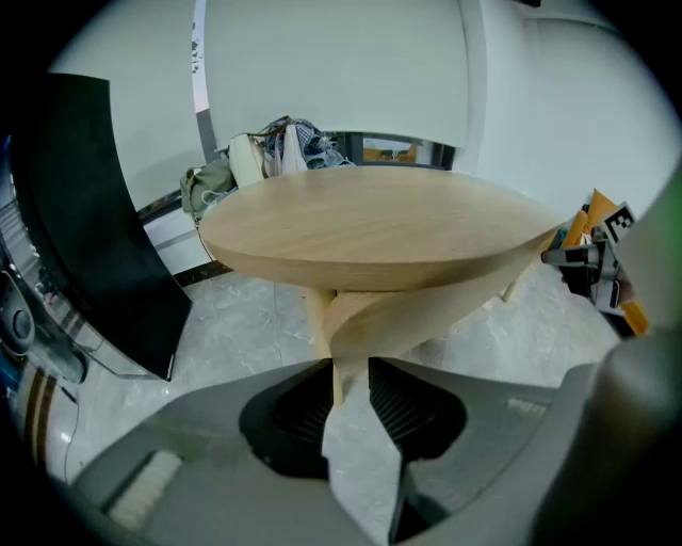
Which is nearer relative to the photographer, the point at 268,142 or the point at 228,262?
the point at 228,262

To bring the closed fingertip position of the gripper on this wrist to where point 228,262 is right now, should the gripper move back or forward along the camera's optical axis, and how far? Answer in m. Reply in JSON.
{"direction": "back", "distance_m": 0.030}

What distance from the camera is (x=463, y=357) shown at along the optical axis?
0.41 m

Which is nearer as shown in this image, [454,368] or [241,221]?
[241,221]

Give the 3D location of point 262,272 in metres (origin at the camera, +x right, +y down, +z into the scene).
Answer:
(-0.039, -0.001, 0.072)

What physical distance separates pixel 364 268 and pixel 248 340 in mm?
590

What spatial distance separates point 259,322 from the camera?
547 mm

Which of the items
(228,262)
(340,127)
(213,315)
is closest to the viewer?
(228,262)

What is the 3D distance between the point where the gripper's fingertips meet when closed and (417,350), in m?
0.44

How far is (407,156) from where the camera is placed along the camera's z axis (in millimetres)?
1214

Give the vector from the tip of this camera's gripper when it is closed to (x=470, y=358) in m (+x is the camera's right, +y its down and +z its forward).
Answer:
(0.397, 0.216, 0.289)

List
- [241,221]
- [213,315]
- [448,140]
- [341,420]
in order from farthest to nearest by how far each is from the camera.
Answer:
1. [448,140]
2. [213,315]
3. [341,420]
4. [241,221]

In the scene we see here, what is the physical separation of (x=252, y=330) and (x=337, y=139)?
43.09 inches

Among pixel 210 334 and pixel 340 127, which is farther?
pixel 340 127

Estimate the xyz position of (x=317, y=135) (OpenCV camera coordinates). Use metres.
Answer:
(-0.112, -0.581, 0.542)

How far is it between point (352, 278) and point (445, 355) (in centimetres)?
53.4

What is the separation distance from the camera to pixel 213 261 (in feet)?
2.34

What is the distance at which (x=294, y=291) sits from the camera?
665 mm

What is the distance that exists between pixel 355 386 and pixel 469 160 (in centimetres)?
159.0

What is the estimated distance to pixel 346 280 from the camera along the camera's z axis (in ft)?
0.24

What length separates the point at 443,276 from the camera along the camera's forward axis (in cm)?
7.0

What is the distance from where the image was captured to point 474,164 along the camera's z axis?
86.6 centimetres

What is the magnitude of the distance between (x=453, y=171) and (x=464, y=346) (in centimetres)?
136.7

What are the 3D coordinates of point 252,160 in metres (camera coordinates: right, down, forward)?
(-0.377, -0.470, 0.523)

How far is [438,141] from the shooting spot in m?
0.82

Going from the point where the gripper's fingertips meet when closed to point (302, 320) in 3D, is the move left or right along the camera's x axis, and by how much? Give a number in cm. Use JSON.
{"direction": "left", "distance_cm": 15.8}

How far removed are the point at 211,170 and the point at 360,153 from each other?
2.634 ft
